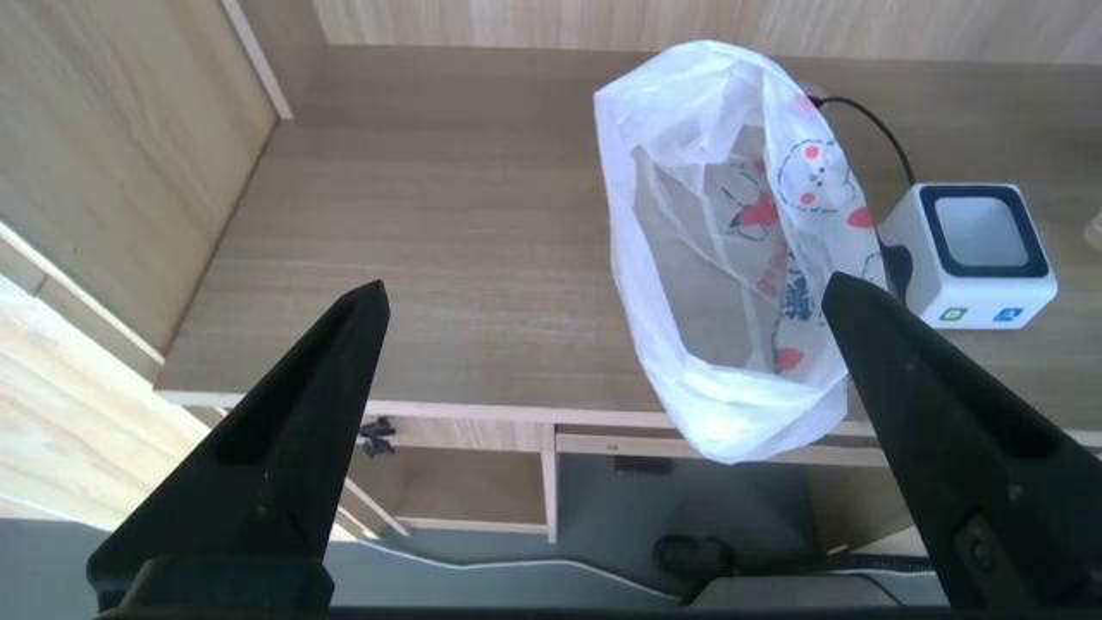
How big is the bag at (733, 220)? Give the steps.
True size ~ 33.8 cm
Opposite edges: (681, 44), (801, 445)
Size in pixels = sqrt((801 - 681)**2 + (445 - 44)**2) = 419 px
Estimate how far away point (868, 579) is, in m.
1.027
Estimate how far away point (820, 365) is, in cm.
41.3
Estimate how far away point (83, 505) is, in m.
0.881
